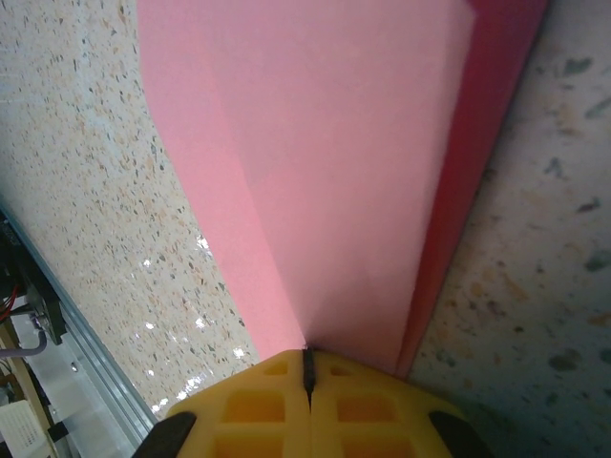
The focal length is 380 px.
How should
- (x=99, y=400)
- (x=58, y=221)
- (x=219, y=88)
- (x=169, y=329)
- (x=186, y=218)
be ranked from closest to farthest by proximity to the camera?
(x=219, y=88) → (x=186, y=218) → (x=169, y=329) → (x=58, y=221) → (x=99, y=400)

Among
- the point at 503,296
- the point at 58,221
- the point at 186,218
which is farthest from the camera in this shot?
the point at 58,221

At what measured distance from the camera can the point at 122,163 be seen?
13.5 cm

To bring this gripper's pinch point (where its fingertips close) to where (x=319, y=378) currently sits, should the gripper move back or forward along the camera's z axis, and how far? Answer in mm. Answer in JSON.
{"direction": "back", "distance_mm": 18}

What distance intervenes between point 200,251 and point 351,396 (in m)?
0.066

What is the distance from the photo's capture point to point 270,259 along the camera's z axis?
90mm

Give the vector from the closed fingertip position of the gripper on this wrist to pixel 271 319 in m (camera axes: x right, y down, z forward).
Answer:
(-0.011, -0.012, 0.006)

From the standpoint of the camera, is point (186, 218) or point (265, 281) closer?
point (265, 281)

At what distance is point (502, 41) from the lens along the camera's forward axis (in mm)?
44

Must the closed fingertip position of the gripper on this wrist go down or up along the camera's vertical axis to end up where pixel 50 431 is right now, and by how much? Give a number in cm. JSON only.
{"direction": "down", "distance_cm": 32.7}

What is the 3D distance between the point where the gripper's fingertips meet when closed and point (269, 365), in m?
0.016

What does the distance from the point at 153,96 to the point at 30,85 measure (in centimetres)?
12.2

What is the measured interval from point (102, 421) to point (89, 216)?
0.279 meters

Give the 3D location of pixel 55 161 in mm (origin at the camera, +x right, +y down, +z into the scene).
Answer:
(-130, -37, 192)

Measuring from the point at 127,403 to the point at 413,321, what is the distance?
266mm

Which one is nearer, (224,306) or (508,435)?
(508,435)

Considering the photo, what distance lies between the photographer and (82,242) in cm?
20.7

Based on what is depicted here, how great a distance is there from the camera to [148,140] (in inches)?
4.56

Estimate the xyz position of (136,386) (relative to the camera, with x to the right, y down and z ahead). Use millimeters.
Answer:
(-106, 96, 231)

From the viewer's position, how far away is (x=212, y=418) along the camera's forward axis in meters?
0.062

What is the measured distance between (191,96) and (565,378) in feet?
0.306

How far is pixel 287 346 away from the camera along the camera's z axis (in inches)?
3.86

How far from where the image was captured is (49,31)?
14.2cm

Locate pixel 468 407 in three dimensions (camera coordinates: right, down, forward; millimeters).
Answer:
(29, 32, 67)

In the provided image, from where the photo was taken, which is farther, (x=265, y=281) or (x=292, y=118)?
(x=265, y=281)

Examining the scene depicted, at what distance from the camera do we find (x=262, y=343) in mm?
107

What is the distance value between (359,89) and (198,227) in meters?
0.071
